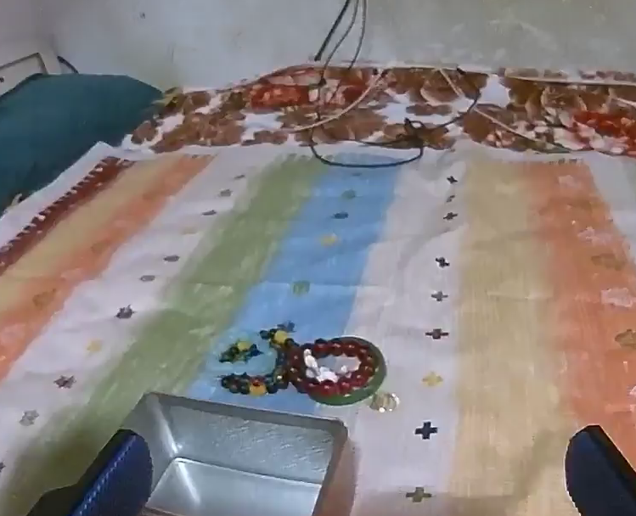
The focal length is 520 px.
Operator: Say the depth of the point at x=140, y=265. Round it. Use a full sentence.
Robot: From where the picture was taken, the point at x=140, y=265 is about 63 centimeters away.
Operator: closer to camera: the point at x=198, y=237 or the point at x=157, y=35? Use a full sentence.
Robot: Between the point at x=198, y=237 and the point at x=157, y=35, the one more in the foreground is the point at x=198, y=237.
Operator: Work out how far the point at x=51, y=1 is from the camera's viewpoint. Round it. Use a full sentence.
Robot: The photo places the point at x=51, y=1 at a depth of 121 centimeters.
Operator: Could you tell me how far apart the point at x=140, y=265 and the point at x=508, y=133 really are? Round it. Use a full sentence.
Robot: distance from the point at x=140, y=265 to the point at x=508, y=133 is roughly 65 centimeters
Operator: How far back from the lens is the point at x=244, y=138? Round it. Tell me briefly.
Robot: The depth of the point at x=244, y=138 is 99 centimeters.
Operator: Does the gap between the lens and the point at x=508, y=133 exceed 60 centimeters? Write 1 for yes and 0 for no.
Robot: 1
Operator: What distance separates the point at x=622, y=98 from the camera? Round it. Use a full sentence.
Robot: The point at x=622, y=98 appears at a camera distance of 90 centimeters.
